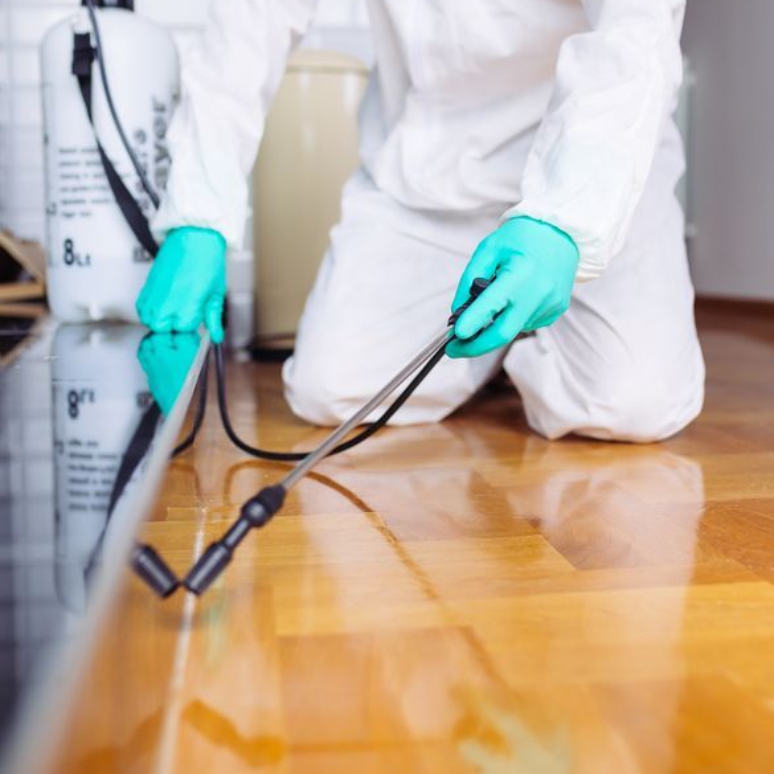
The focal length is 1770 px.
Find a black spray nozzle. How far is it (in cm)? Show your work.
Location: (234, 536)
Opposite edges: (188, 589), (282, 484)
Size in pixels = sqrt((282 - 188)**2 + (589 - 484)**2) = 141 px
Actual size ~ 10.6 cm
Depth = focal length * actual size / size in pixels = 1770 * 10.6 / 141 = 133.1 cm
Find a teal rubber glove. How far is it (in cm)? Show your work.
Location: (515, 285)
Opposite edges: (457, 356), (559, 229)
Size in pixels = sqrt((559 - 457)**2 + (356 - 229)**2) = 163 px
Actual size ~ 15.9 cm
Depth = focal length * actual size / size in pixels = 1770 * 15.9 / 163 = 172.7 cm
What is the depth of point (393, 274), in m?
2.386
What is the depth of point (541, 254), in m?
1.750
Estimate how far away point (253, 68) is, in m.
2.241
